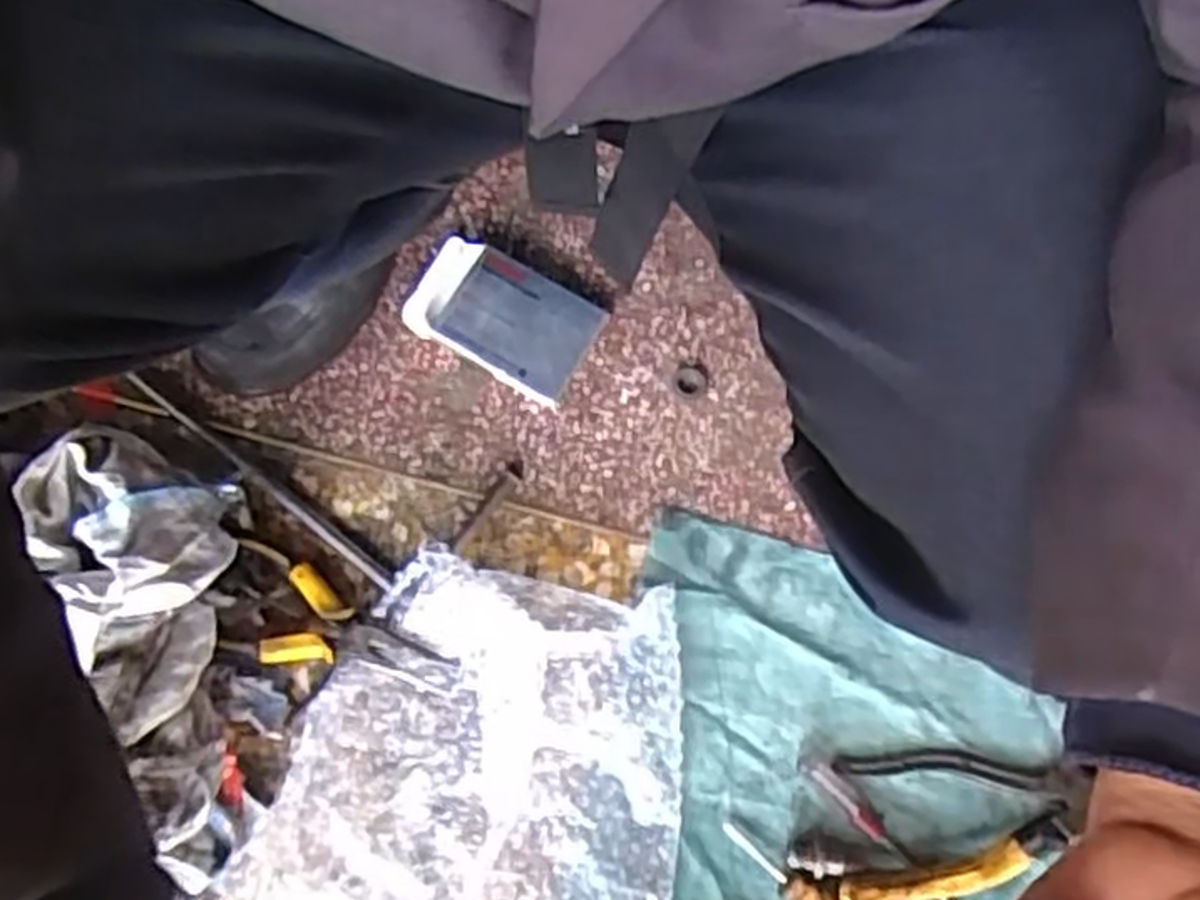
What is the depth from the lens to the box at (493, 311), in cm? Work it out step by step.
Edge pixels: (424, 272), (580, 363)
Physical size across the view ≈ 11.0 cm
Size in the image = √((580 − 424)² + (363 − 272)²) = 181 px
Focal length ≈ 1120 px
Depth = focal length × physical size ÷ size in the image = 1120 × 11.0 ÷ 181 = 68.1 cm
